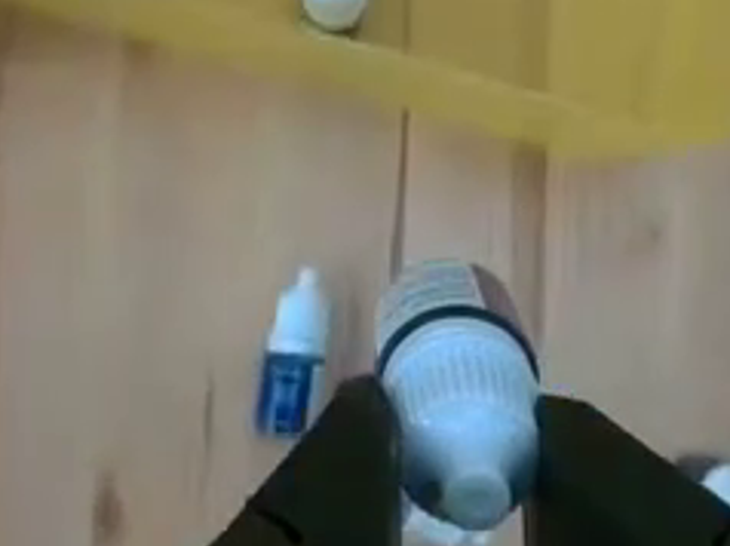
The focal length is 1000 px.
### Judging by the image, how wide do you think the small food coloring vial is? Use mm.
around 15 mm

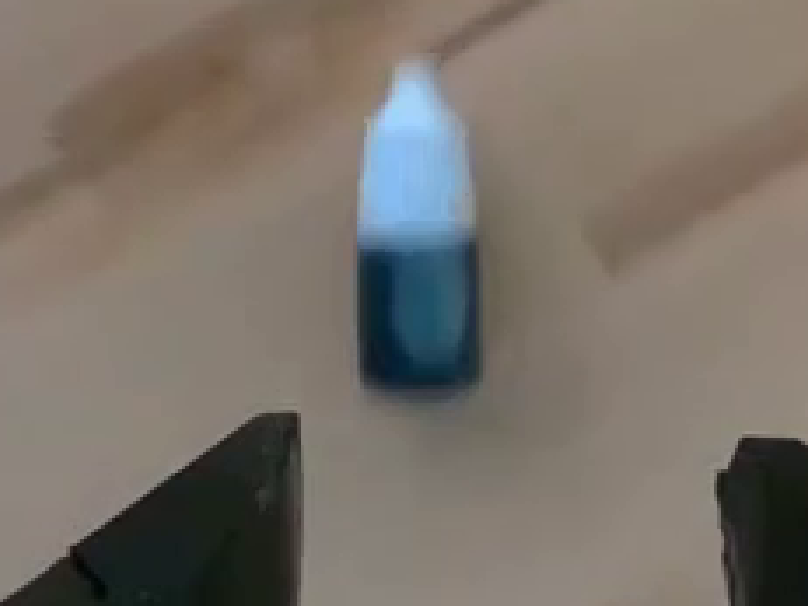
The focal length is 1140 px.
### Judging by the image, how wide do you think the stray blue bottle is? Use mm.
around 17 mm

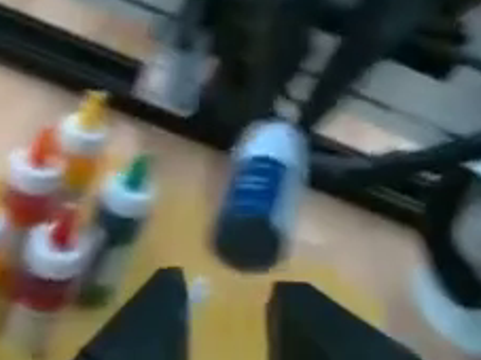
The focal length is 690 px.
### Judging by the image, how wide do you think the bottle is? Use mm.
around 17 mm

